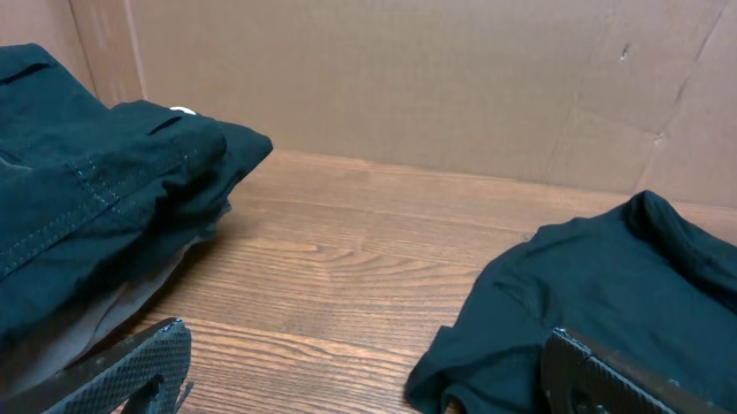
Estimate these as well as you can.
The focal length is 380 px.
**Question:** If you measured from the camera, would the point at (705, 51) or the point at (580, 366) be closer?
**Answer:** point at (580, 366)

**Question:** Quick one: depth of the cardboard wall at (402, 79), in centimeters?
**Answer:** 55.9

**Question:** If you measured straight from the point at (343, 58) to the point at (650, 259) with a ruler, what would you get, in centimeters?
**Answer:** 48.0

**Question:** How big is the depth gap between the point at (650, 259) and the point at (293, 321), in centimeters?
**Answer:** 12.7

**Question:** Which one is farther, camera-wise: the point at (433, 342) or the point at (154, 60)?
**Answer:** point at (154, 60)

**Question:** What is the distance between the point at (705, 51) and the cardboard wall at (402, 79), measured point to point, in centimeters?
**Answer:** 41.2

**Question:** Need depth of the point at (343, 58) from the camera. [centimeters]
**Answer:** 55.1

